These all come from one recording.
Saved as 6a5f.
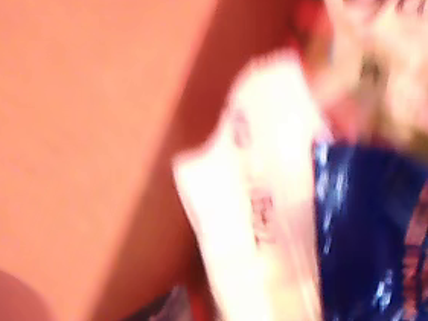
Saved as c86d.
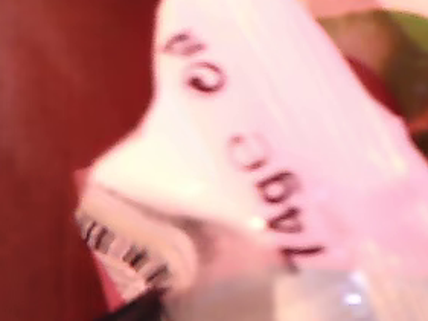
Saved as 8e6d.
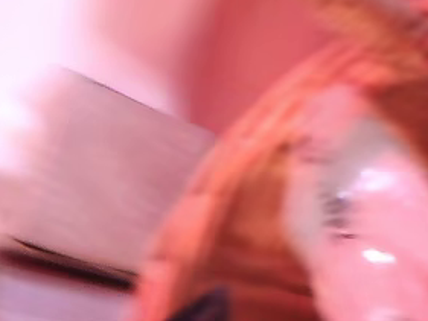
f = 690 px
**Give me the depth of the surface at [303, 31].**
47.3 cm

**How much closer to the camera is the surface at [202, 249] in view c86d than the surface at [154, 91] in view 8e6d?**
50.6 cm

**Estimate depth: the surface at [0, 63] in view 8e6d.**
53.2 cm

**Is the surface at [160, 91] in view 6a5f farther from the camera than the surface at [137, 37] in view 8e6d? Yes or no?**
No

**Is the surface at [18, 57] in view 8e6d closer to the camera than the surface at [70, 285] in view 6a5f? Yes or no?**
No

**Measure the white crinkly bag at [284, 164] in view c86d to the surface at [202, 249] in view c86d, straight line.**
1.6 cm

